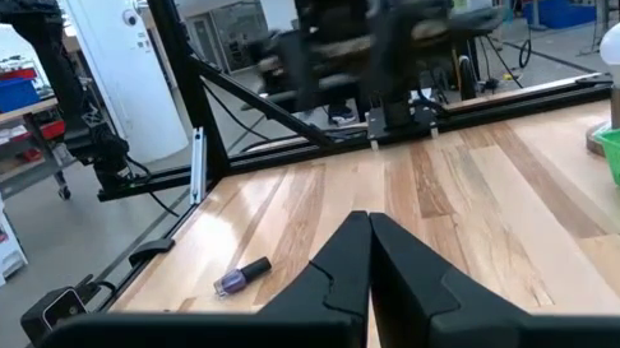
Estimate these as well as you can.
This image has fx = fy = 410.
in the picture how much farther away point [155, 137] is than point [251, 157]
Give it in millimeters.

From the camera, point [155, 137] is more distant than point [251, 157] by 2977 mm.

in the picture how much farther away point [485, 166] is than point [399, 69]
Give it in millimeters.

From the camera, point [485, 166] is more distant than point [399, 69] by 214 mm.

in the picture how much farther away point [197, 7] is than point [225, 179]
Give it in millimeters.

From the camera, point [197, 7] is more distant than point [225, 179] by 3711 mm.

